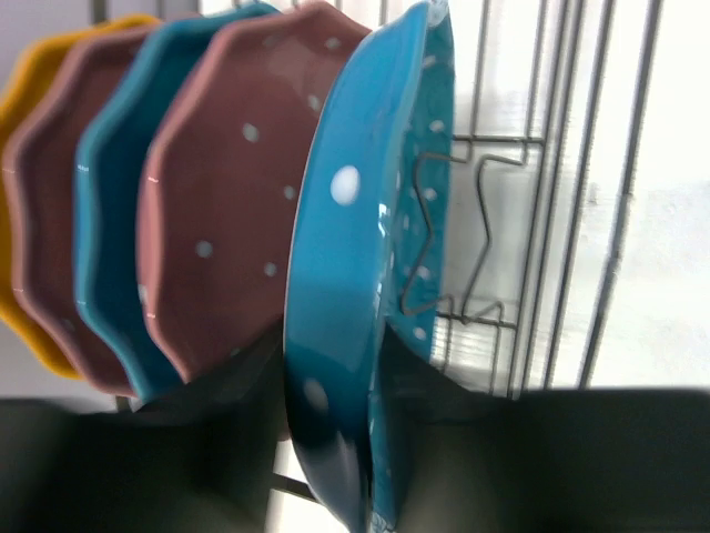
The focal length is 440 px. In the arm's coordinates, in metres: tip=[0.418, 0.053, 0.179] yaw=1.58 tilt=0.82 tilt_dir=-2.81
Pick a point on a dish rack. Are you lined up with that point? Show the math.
Dish rack: pixel (530, 222)
Where the gripper would land, going straight down: (419, 271)
Gap right in the image ≈ 0.070 m
Gap up in the image ≈ 0.034 m
Image right, in the arm's axes = (cos(yaw), sin(yaw)) = (cos(1.58), sin(1.58)) = (-0.009, 1.000)
Image up, in the arm's axes = (-sin(yaw), cos(yaw)) = (-1.000, -0.009)
Move = gap right × image right + gap up × image up = 0.070 × (-0.009, 1.000) + 0.034 × (-1.000, -0.009) = (-0.035, 0.070) m
Target = tip + move = (0.418, 0.053) + (-0.035, 0.070) = (0.383, 0.123) m
Length of the move = √((-0.035)² + 0.070²) = 0.078 m
Lined up (within 0.02 m)? 0.078 ≥ 0.02, so no
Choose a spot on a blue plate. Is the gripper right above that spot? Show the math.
Blue plate: pixel (344, 278)
Where the gripper would land, going straight down: (419, 271)
Gap right in the image ≈ 0.021 m (as if seen from straight overhead; perspective puts the point's pixel left of the landing spot)
Gap up in the image ≈ 0.023 m
Image right, in the arm's axes = (cos(yaw), sin(yaw)) = (cos(1.58), sin(1.58)) = (-0.009, 1.000)
Image up, in the arm's axes = (-sin(yaw), cos(yaw)) = (-1.000, -0.009)
Move = gap right × image right + gap up × image up = 0.021 × (-0.009, 1.000) + 0.023 × (-1.000, -0.009) = (-0.023, 0.021) m
Target = tip + move = (0.418, 0.053) + (-0.023, 0.021) = (0.395, 0.074) m
Length of the move = √((-0.023)² + 0.021²) = 0.031 m
Lined up (within 0.02 m)? 0.031 ≥ 0.02, so no
